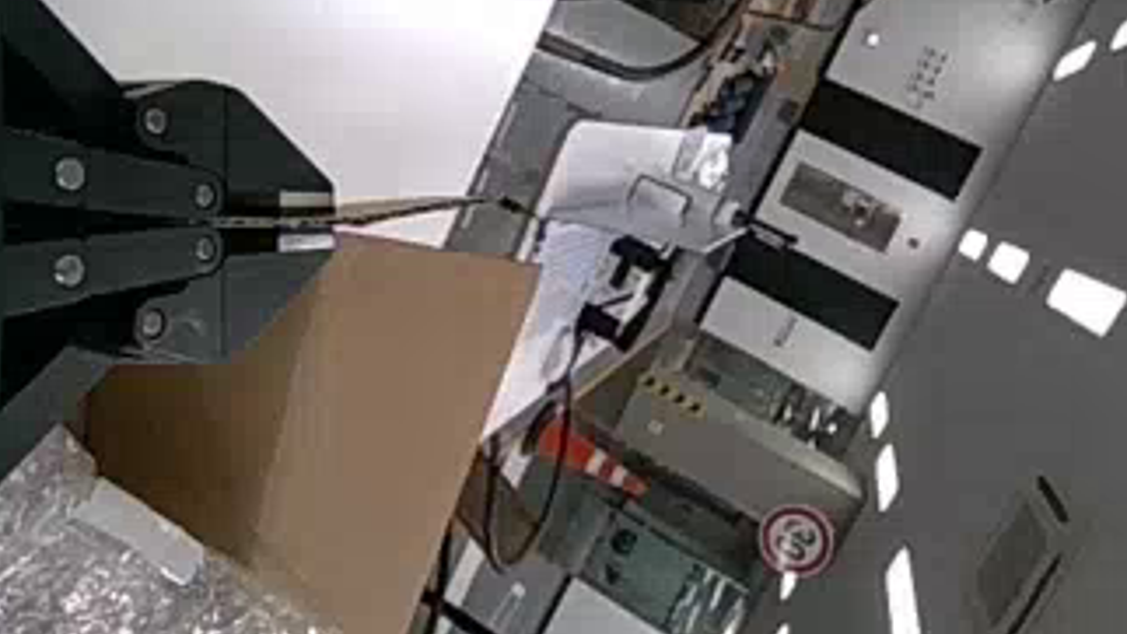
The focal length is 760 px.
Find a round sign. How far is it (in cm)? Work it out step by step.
Position in the image: (799, 541)
Endpoints: (761, 541), (834, 541)
Span in pixels = 834 − 761 = 73 px
True span ≈ 45.5 cm
Distance = focal length × true span / span in pixels = 760 × 45.5 / 73 = 473.7 cm
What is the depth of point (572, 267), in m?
1.287
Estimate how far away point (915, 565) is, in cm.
538.5
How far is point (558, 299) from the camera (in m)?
1.318
